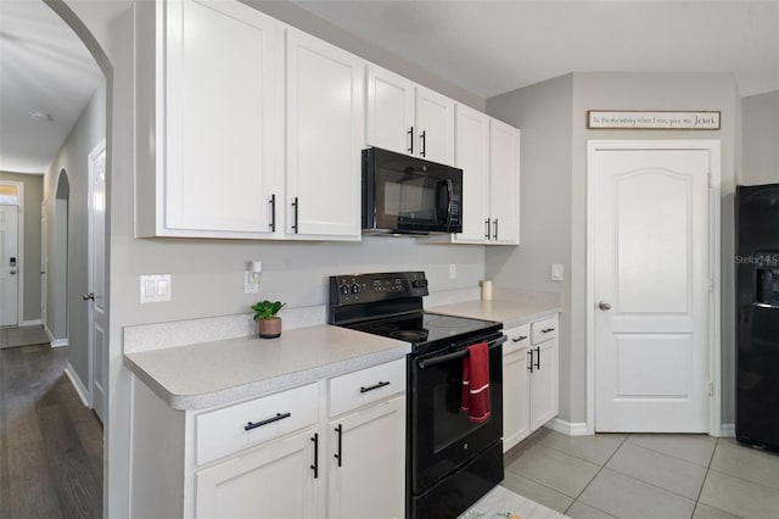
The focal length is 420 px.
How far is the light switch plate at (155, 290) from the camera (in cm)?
173.2
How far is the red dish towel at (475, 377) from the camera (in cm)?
199.3
